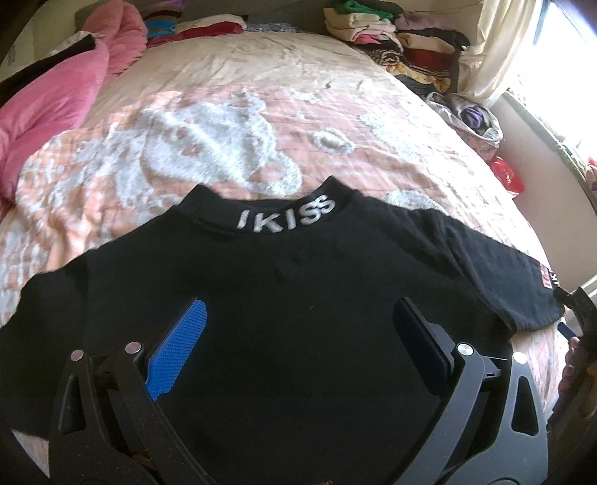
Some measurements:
camera range to pixel [125, 207]: 7.5in
pixel [356, 190] z distance from camera: 9.0in
camera depth of pixel [113, 130]: 10.5in
distance from camera to pixel [365, 281]: 7.0in
farther one between pixel [463, 294] and pixel [293, 325]: Pixel [463, 294]
Euclidean pixel [125, 207]–pixel [293, 325]: 8.0in
